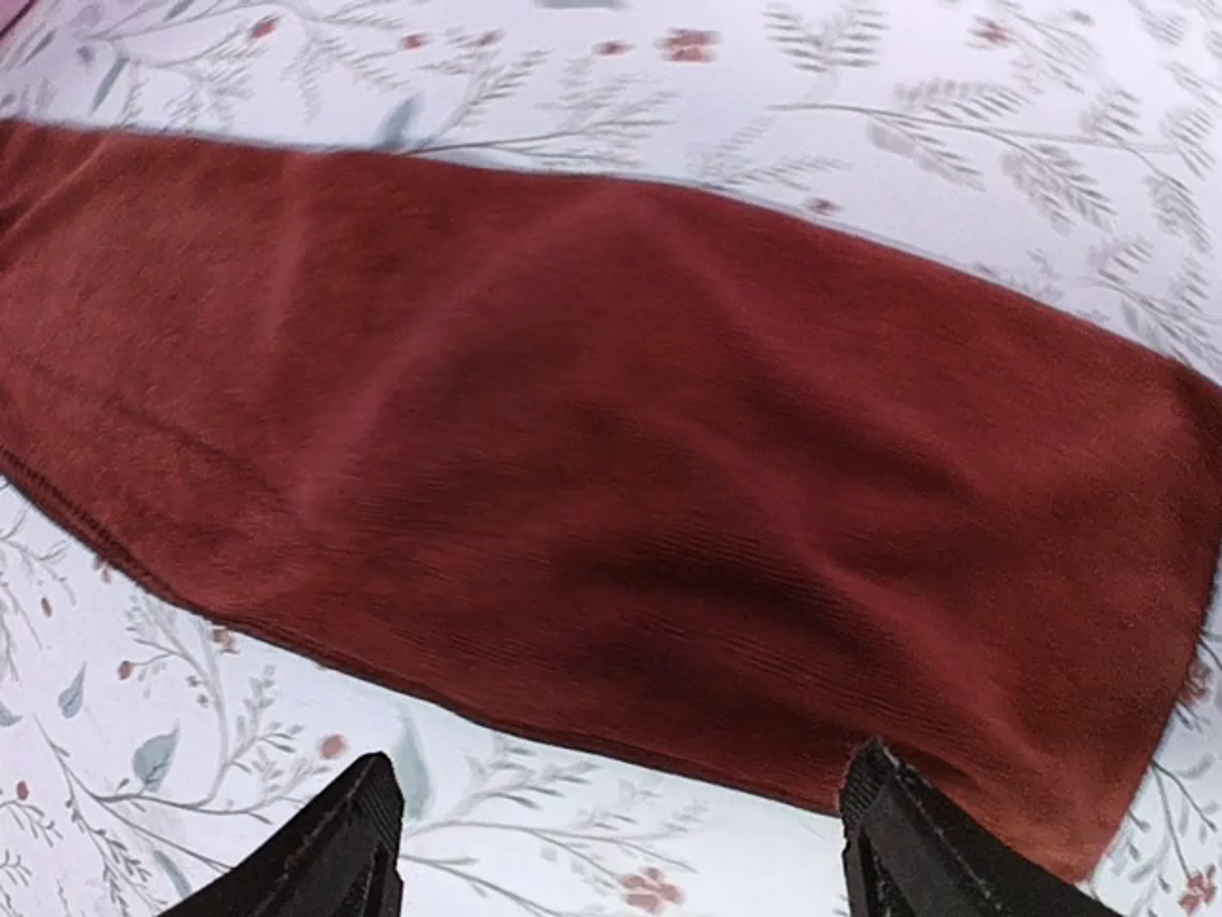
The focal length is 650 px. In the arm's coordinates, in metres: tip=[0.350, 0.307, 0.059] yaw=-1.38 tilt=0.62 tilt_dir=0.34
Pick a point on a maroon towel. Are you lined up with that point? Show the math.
Maroon towel: at (701, 486)
Going straight down, the gripper lands at: (643, 720)
Gap right in the picture ≈ 0.014 m
Gap up in the picture ≈ 0.052 m
Picture right, in the arm's axes = (cos(yaw), sin(yaw)) = (cos(-1.38), sin(-1.38)) = (0.190, -0.982)
Picture up, in the arm's axes = (-sin(yaw), cos(yaw)) = (0.982, 0.190)
Move = gap right × picture right + gap up × picture up = 0.014 × (0.190, -0.982) + 0.052 × (0.982, 0.190) = (0.054, -0.004) m
Target = tip + move = (0.350, 0.307) + (0.054, -0.004) = (0.404, 0.303) m
Distance to move = √(0.054² + (-0.004)²) = 0.054 m
Lined up (within 0.02 m)? 0.054 ≥ 0.02, so no
